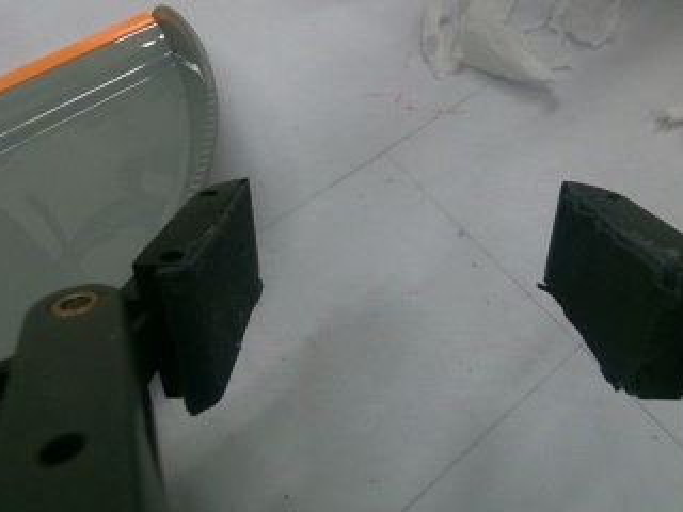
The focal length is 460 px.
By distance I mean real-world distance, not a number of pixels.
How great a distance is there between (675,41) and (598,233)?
154mm

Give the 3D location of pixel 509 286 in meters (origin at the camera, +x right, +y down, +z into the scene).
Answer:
(0.053, 0.010, 0.143)

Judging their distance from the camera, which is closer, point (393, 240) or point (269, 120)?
point (393, 240)

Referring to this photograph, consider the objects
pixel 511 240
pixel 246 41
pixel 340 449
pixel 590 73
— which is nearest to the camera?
pixel 340 449

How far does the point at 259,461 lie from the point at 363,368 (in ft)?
0.125

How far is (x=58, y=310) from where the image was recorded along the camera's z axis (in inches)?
3.03

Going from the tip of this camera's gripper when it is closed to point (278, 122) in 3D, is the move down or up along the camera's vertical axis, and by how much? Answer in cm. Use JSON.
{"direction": "up", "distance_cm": 4.7}

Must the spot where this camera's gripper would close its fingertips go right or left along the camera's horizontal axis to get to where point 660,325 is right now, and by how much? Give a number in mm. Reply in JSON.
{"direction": "right", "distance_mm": 39}

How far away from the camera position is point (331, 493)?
0.123 m

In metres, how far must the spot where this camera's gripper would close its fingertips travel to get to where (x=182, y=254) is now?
0.048

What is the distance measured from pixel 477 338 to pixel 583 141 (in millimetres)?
87

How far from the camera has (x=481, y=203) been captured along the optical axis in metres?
0.157

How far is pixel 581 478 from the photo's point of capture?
117 millimetres

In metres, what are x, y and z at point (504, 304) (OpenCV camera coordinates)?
(0.051, 0.015, 0.140)

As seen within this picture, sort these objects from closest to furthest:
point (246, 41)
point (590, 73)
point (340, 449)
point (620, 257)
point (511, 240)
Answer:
point (620, 257)
point (340, 449)
point (511, 240)
point (590, 73)
point (246, 41)

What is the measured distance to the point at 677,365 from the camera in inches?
2.92

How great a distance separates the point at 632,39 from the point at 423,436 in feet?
0.592

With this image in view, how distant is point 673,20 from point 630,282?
17.6cm

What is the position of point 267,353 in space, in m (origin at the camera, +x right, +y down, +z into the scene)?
(-0.022, 0.029, 0.141)

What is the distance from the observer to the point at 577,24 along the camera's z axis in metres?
0.188

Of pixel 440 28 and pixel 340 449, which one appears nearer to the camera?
pixel 340 449

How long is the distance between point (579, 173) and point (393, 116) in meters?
0.071

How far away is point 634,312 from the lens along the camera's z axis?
77mm

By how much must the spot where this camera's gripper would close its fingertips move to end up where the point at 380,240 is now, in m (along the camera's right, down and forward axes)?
(0.001, -0.001, 0.047)

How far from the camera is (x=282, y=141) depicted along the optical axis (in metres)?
0.176

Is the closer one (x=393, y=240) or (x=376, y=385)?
(x=376, y=385)

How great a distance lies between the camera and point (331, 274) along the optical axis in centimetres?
15.0
